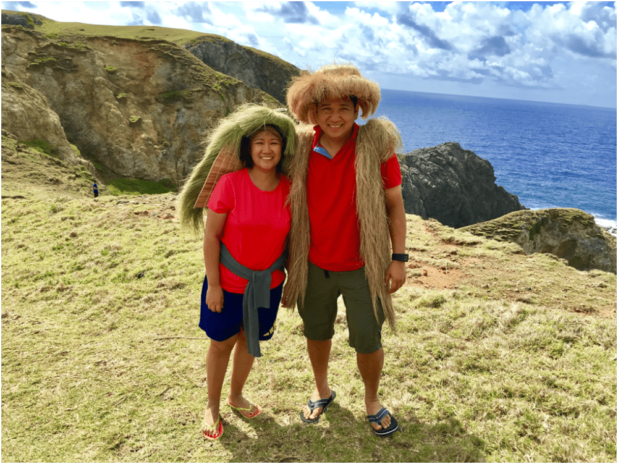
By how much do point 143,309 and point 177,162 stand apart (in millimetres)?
24322

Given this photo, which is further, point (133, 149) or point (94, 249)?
point (133, 149)

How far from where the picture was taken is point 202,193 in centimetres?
283

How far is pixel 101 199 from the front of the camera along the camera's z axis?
10.5 meters

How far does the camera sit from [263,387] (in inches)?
143

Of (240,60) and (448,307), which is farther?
(240,60)

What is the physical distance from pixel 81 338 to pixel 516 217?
33.9ft

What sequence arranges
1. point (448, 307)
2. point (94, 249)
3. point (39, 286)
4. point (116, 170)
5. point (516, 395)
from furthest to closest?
1. point (116, 170)
2. point (94, 249)
3. point (39, 286)
4. point (448, 307)
5. point (516, 395)

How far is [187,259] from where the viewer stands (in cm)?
665

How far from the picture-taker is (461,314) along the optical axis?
465 cm

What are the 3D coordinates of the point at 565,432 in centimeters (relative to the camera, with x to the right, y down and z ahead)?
(186, 146, 290)

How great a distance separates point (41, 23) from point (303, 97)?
6228 centimetres

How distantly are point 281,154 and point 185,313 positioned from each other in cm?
310

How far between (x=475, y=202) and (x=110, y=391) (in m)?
30.4

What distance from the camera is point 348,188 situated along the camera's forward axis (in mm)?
2742

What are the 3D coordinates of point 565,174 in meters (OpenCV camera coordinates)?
(49.55, -11.12, 77.19)

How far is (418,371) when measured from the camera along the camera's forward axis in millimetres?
3711

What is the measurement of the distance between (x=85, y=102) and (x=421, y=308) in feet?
94.4

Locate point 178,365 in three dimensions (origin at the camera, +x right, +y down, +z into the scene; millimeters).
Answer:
(-1304, 1332, 3980)

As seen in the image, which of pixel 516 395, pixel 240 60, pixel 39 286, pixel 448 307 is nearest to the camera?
pixel 516 395

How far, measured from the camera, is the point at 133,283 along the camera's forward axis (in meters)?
6.02

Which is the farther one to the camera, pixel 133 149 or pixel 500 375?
pixel 133 149

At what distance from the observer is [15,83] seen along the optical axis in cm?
2081
